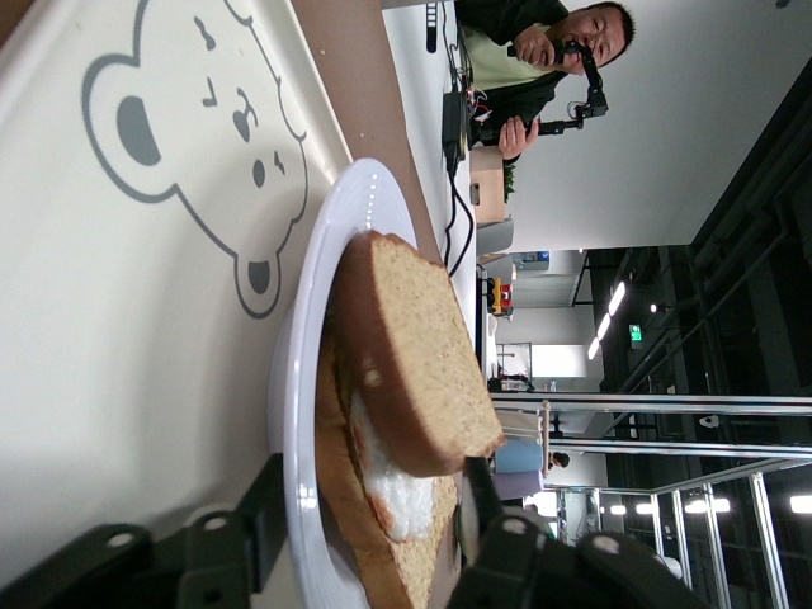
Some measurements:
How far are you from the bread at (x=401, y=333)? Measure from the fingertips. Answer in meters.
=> about 0.059 m
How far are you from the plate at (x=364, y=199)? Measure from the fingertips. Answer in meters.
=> about 0.118 m
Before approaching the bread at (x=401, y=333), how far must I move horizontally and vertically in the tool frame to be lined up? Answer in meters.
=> 0.007 m to the right / 0.051 m up
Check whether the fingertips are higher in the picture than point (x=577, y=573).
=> yes
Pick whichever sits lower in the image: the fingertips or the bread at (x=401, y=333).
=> the fingertips
